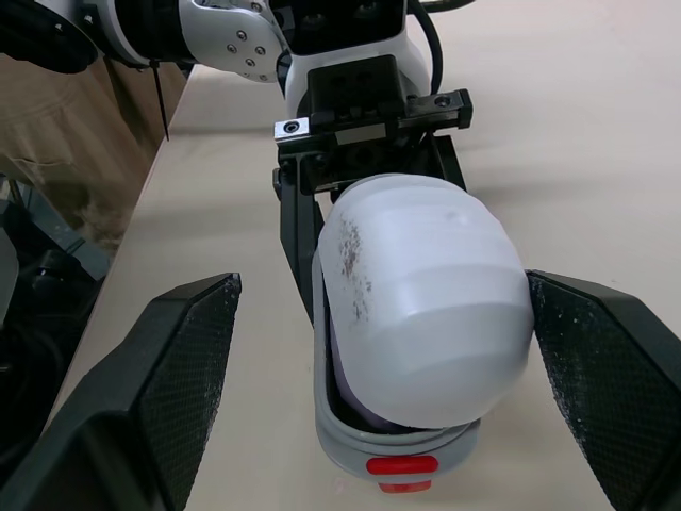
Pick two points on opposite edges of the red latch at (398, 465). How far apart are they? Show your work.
Actual span ~ 1.8 cm
Endpoints: (366, 466), (437, 464)
Apparent span = sqrt((437 - 366)**2 + (466 - 464)**2) = 71 px
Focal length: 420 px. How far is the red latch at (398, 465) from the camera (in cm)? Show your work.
Distance from the camera = focal length * actual span / apparent span = 420 * 1.8 / 71 = 10.6 cm
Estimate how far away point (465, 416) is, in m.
0.091
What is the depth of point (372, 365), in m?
0.088
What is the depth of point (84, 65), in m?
0.269
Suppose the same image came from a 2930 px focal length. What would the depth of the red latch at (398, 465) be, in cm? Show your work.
Distance from the camera = focal length * actual span / apparent span = 2930 * 1.8 / 71 = 74.3 cm
